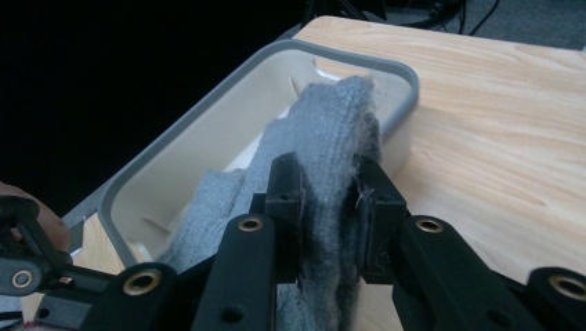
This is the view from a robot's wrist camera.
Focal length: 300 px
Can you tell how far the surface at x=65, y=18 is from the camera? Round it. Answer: Approximately 80 cm.
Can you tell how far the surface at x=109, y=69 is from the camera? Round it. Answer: Approximately 93 cm.
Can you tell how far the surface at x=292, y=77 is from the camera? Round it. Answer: Approximately 37 cm.
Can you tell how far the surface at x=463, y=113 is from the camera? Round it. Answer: Approximately 31 cm.
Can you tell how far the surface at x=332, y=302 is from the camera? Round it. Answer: Approximately 9 cm.
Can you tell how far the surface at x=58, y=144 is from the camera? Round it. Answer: Approximately 91 cm.
